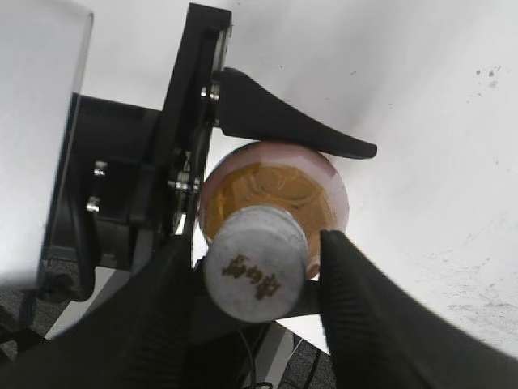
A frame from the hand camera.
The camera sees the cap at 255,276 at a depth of 10.5 centimetres.
